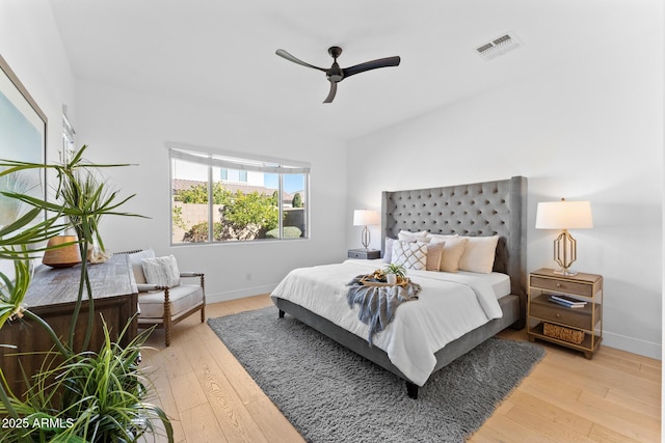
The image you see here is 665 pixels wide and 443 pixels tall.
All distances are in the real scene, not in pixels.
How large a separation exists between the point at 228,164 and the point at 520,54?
12.0 feet

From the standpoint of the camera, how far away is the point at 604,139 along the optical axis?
2676 mm

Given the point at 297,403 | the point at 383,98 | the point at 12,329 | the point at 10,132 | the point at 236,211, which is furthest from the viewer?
the point at 236,211

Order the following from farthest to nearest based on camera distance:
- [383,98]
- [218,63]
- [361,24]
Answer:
[383,98] → [218,63] → [361,24]

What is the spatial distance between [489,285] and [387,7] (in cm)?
251

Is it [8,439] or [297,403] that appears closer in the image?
[8,439]

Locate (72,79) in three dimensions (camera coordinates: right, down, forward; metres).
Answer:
(-2.69, -1.47, 2.96)

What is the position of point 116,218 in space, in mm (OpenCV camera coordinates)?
(-2496, -36, 3316)

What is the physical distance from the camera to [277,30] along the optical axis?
2340 mm

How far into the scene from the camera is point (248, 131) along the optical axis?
4277 mm

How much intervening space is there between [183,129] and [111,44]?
128 cm

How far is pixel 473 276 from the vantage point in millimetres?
2902

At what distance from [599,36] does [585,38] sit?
97mm

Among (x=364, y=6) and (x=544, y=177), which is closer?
(x=364, y=6)

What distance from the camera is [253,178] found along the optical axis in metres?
4.52

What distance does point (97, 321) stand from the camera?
118 cm

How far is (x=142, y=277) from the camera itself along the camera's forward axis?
2971mm

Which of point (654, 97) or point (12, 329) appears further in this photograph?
point (654, 97)

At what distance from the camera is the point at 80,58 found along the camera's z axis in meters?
2.73

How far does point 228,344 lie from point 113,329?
1.64 metres

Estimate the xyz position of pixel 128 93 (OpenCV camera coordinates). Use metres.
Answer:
(-2.42, -1.51, 3.39)

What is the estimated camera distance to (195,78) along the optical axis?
3119mm

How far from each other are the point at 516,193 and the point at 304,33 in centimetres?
265
